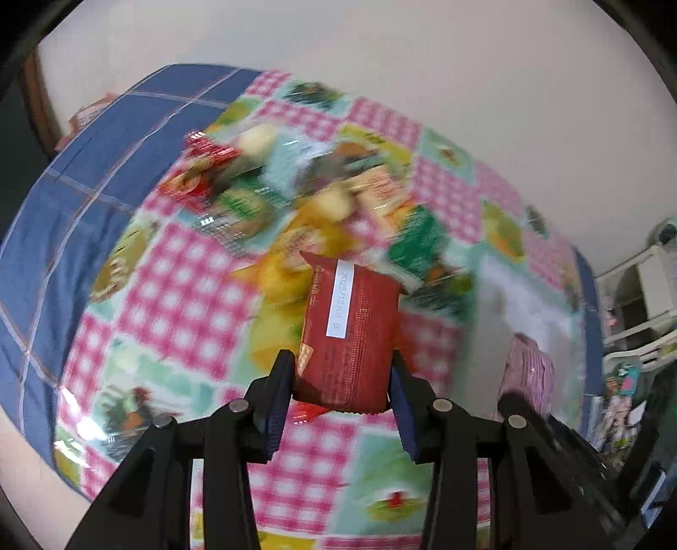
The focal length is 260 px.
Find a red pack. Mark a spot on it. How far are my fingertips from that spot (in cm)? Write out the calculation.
Where the fingertips would meet: at (336, 358), depth ≈ 13.1 cm
Red pack: at (351, 312), depth ≈ 10.6 cm
Ahead = object depth - fingertip depth = 10.6 - 13.1 = -2.5 cm
Right of the fingertips ≈ 0.6 cm
Down from the fingertips ≈ -2.6 cm
Distance = sqrt(ahead^2 + right^2 + down^2) = sqrt((-2.5)^2 + 0.6^2 + (-2.6)^2) = 3.7 cm
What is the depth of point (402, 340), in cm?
25.6
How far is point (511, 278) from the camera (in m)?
0.329
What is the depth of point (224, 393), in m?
0.194
